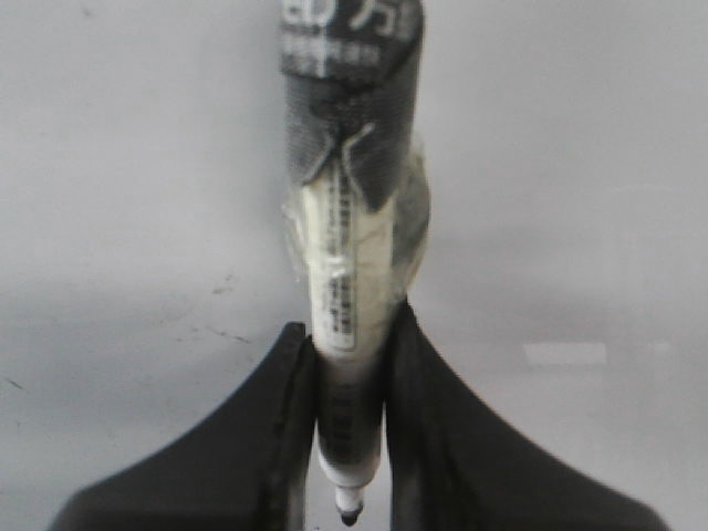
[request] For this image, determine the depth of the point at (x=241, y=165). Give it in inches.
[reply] 4 in
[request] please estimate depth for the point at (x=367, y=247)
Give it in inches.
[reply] 4 in
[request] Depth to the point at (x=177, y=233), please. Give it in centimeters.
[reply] 12 cm
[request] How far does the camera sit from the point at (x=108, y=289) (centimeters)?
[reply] 13 cm
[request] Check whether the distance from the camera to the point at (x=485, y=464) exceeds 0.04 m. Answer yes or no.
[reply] Yes
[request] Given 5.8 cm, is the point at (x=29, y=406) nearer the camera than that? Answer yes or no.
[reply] No
